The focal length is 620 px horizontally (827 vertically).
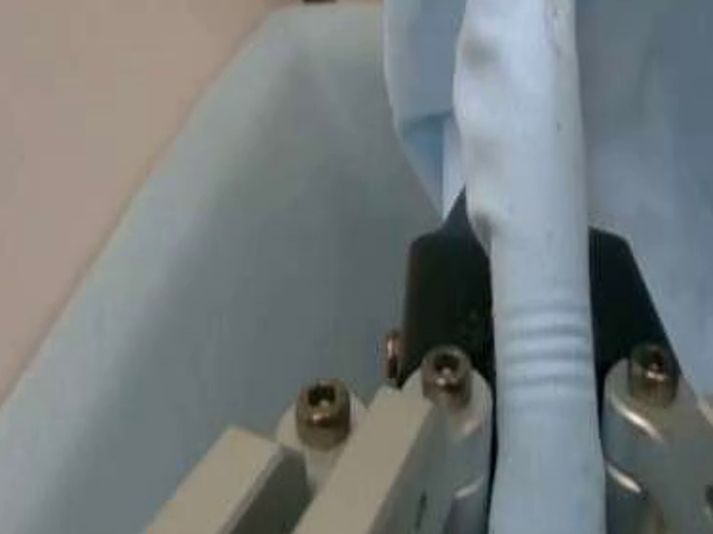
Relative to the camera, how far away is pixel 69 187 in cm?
61.1

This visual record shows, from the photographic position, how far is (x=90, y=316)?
1.974ft

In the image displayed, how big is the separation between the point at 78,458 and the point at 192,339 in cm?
13.9

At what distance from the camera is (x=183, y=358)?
0.648 metres

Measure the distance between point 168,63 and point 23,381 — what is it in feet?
0.991

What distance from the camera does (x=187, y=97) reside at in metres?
0.739

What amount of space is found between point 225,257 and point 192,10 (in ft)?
0.762

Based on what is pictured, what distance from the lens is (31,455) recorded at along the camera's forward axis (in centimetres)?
53.8

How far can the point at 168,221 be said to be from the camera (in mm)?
682

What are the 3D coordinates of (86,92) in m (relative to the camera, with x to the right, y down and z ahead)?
(-0.259, -0.129, 0.637)

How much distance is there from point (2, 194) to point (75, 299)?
8.8cm

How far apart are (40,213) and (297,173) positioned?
321mm

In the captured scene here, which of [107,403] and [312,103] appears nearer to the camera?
[107,403]

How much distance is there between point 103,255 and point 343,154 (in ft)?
1.250

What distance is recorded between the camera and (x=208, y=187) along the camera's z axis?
0.725 meters

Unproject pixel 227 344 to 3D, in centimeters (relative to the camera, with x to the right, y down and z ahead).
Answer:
(-13.6, 6.2, 69.8)

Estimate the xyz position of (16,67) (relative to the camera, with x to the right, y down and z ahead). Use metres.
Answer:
(-0.298, -0.134, 0.586)

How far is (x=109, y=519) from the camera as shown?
55.2cm

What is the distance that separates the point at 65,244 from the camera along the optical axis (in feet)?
1.980
